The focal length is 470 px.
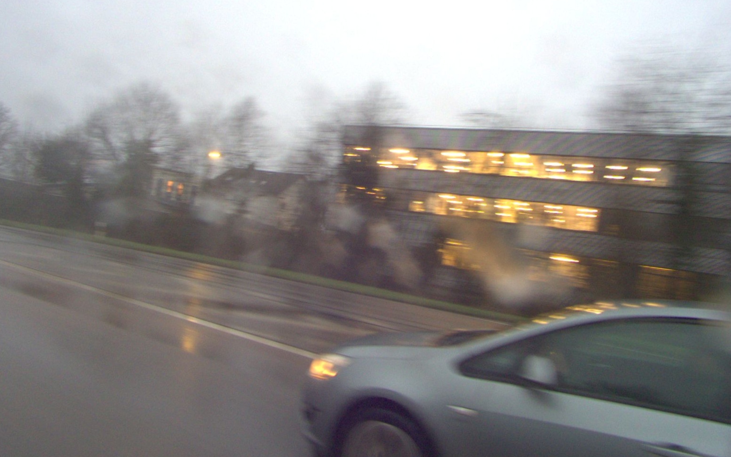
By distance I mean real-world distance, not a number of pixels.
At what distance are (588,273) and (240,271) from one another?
15.3 meters

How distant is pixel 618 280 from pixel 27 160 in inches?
1854

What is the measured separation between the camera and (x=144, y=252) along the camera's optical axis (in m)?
19.9

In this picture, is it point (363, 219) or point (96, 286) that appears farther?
point (363, 219)

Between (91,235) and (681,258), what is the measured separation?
29069 mm

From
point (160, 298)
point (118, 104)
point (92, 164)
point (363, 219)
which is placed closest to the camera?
point (160, 298)

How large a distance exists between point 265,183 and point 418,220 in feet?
31.2

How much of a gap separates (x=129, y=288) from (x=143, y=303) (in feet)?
5.25

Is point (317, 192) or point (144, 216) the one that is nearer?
point (317, 192)

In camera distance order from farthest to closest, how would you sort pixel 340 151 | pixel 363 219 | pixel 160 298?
1. pixel 363 219
2. pixel 340 151
3. pixel 160 298

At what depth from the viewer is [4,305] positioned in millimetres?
6695

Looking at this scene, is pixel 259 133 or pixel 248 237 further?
pixel 248 237

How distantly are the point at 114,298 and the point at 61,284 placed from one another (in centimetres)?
150

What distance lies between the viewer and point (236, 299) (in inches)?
414

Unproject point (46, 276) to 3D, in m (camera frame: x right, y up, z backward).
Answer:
(-6.77, -0.98, -9.60)

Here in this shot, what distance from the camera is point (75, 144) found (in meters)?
34.3

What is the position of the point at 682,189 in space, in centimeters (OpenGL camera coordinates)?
(1193, 141, -1810)

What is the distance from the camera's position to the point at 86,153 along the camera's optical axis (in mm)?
33270

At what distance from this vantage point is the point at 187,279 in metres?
13.0

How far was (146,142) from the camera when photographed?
1424 inches

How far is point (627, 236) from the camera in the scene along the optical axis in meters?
17.6

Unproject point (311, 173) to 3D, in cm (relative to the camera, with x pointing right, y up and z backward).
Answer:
(-307, 297, -2608)

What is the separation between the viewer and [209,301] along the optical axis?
9789 mm
